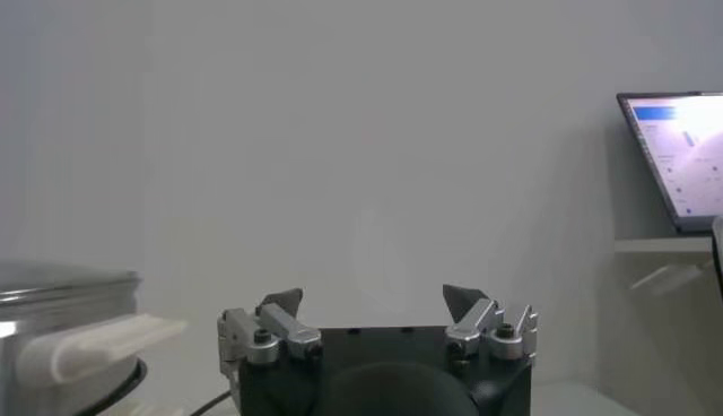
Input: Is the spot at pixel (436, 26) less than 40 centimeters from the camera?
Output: Nope
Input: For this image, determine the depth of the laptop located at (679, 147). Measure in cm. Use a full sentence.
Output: In this image, the depth of the laptop located at (679, 147) is roughly 59.3 centimeters.
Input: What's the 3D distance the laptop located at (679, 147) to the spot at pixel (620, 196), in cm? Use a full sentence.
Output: The estimated distance from the spot at pixel (620, 196) to the laptop located at (679, 147) is 10.9 centimeters.
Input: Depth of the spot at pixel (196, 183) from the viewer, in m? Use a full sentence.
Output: From the viewpoint of this photo, the spot at pixel (196, 183) is 0.591 meters away.
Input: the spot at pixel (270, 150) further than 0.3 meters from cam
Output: Yep
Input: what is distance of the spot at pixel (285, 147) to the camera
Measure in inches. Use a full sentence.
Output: The distance from the camera to the spot at pixel (285, 147) is 23.8 inches.
